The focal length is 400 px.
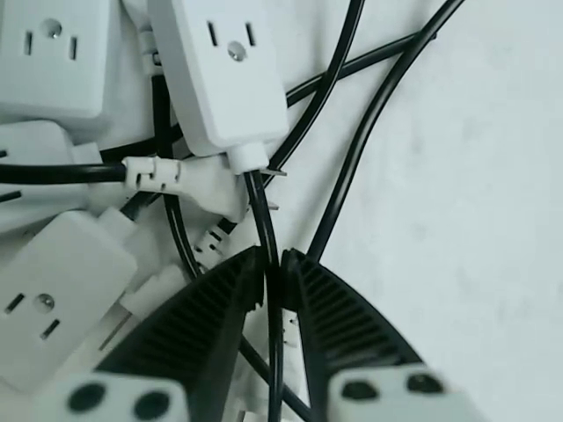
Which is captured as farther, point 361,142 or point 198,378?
point 361,142

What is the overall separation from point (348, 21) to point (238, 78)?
0.05 meters

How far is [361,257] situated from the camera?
15.2cm

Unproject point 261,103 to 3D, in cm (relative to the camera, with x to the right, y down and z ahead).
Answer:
(-0.8, -3.3, 11.9)

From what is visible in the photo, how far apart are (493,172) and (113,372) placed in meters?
0.15

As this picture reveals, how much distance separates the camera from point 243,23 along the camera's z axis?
11.7 cm

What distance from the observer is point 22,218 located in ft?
0.38

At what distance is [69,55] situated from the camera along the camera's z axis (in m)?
0.12

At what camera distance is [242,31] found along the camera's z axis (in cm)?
11.7

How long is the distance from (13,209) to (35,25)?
0.178ft

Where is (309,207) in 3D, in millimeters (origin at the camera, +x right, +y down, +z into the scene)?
(7, -1, 149)

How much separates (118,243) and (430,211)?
0.11 metres

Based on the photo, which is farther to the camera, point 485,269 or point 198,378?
point 485,269

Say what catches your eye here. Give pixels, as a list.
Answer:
- thin black cord (262, 220)

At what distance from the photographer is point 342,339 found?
0.09m

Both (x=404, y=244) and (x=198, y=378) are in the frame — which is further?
(x=404, y=244)

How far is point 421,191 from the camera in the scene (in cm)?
15.6

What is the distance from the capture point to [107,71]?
4.83 inches
